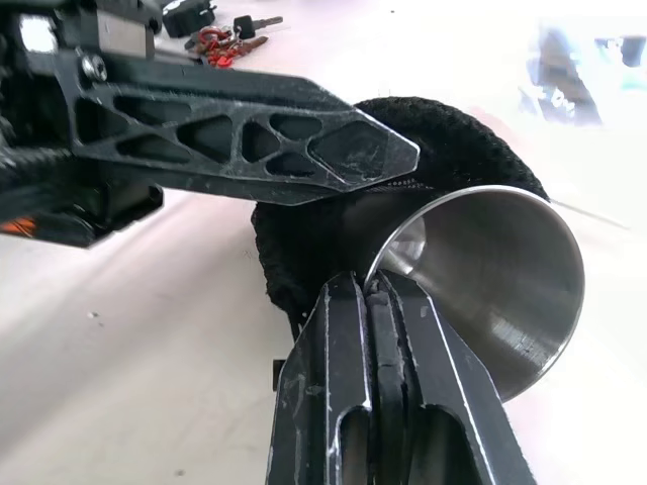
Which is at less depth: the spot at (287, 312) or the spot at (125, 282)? the spot at (287, 312)
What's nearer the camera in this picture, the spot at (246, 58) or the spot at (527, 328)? the spot at (527, 328)
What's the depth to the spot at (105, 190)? 3.8 inches
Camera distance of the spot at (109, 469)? 5.5 inches
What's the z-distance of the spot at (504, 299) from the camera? 4.6 inches
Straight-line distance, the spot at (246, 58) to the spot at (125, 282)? 9.6 inches
